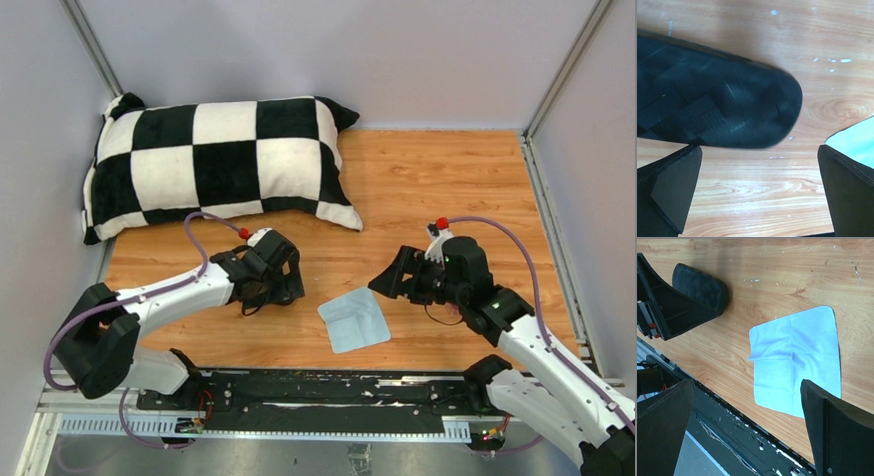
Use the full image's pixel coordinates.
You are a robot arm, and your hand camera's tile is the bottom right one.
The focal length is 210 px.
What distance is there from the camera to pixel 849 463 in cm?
7.4

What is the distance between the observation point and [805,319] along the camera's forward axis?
25.9cm

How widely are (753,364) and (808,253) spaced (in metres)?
0.168

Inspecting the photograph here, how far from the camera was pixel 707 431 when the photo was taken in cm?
42.4

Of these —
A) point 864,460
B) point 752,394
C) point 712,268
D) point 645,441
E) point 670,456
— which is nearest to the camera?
point 864,460

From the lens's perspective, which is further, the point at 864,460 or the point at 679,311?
the point at 679,311

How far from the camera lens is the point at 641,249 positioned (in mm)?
584

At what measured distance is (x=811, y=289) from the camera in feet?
0.824

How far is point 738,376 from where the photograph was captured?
355 millimetres

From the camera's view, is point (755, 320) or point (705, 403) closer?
point (755, 320)

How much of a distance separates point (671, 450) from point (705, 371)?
315mm

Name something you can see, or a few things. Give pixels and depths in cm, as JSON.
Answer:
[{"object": "light blue cloth", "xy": [796, 360], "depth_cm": 27.3}, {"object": "case", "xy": [701, 288], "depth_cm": 35.8}]

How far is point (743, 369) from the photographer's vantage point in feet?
1.127

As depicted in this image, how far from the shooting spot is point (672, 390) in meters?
0.116

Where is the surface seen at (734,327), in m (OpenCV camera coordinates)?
(-0.034, -0.049, 0.349)

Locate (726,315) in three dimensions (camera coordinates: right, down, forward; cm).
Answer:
(-4.8, -7.2, 36.0)

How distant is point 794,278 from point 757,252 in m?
0.078

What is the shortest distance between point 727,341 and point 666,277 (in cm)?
26.6
